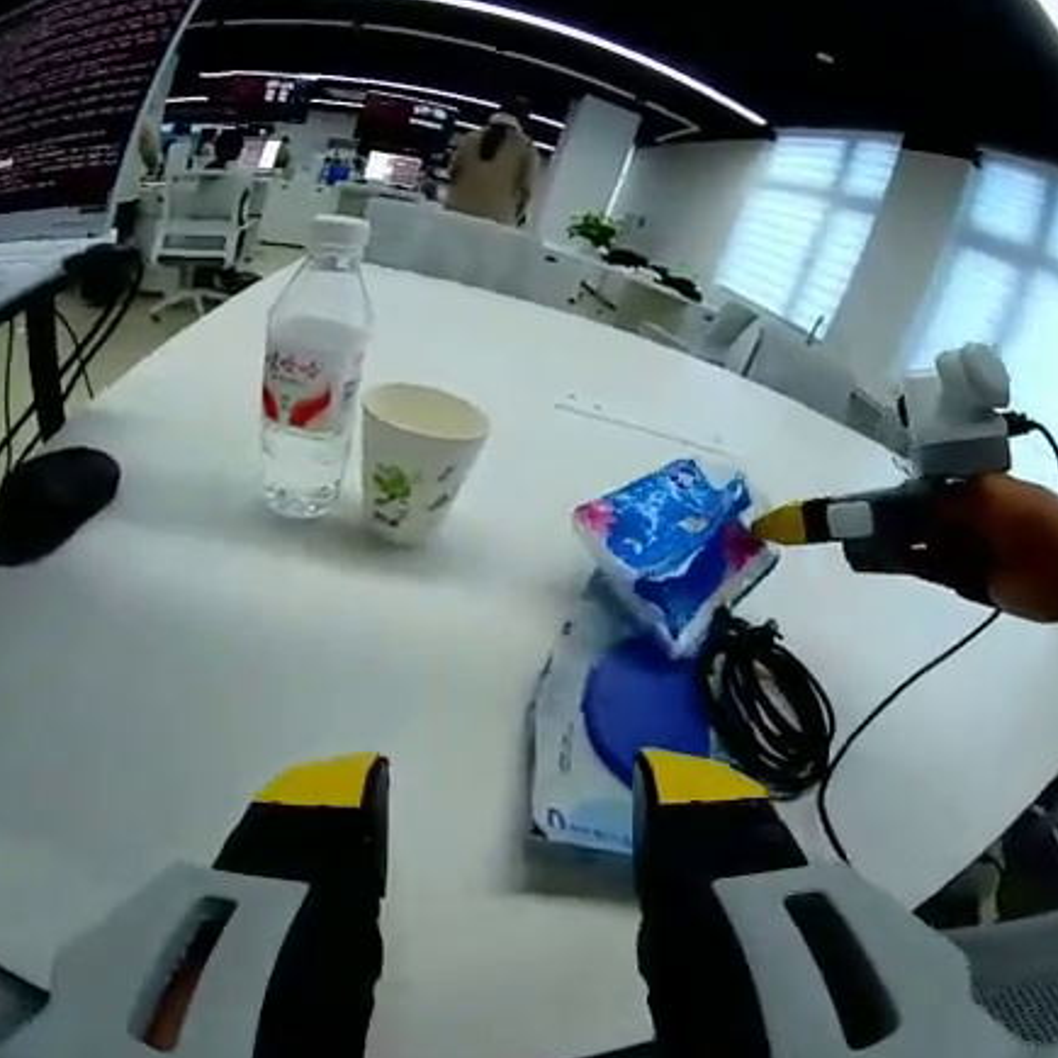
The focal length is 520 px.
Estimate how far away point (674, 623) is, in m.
0.274
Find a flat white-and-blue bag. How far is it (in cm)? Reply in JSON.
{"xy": [594, 738], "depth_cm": 22.5}
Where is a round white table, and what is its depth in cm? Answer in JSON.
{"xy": [156, 660], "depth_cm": 18.7}
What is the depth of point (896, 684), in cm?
34.4
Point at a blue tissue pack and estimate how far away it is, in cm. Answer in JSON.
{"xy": [667, 538], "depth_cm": 29.4}
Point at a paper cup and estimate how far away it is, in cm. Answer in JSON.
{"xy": [417, 458], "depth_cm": 26.3}
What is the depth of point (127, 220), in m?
1.919
